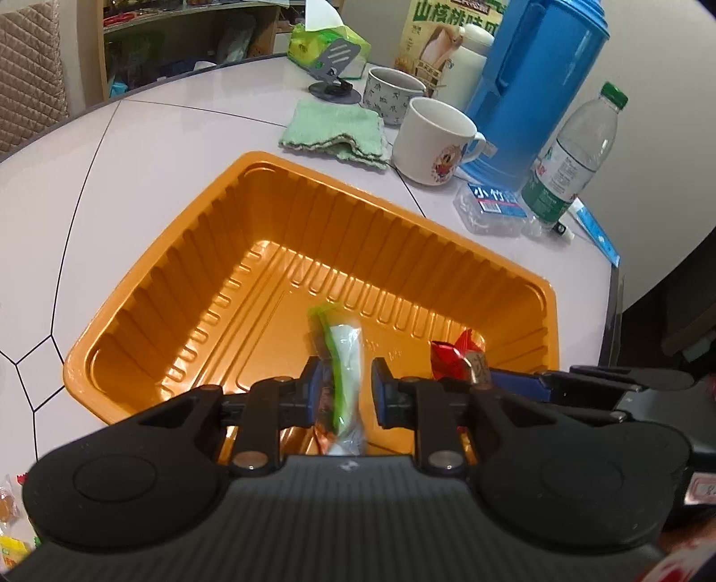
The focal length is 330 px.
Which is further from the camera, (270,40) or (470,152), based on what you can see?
(270,40)

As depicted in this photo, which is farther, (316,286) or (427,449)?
(316,286)

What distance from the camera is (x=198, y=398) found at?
0.086m

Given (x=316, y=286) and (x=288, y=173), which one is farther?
(x=316, y=286)

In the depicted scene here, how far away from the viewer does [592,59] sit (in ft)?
0.868

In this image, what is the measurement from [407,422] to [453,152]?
1.034ft

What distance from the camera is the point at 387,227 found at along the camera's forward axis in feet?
0.802

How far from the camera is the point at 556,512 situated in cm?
3.8

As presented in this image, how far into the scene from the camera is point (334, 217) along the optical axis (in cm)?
25.1

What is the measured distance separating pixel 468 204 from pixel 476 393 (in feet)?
1.019

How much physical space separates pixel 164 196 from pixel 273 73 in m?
0.356

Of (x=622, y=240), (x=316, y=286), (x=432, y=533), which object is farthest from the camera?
(x=622, y=240)

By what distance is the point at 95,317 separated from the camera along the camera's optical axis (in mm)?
137

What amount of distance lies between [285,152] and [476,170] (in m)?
0.259

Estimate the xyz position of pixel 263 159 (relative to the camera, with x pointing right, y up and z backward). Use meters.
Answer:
(-0.066, 0.095, -0.238)

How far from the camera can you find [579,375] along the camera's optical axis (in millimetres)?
150

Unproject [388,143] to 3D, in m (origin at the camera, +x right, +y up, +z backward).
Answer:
(0.052, 0.186, -0.418)

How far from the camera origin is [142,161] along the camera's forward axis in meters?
0.300

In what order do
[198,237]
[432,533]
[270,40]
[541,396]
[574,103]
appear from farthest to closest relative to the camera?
[270,40], [574,103], [198,237], [541,396], [432,533]

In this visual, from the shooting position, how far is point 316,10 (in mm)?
439

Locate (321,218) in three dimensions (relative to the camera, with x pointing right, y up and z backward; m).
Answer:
(-0.021, 0.050, -0.253)

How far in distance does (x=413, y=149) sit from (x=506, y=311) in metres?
0.203

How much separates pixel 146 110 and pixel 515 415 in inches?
20.16
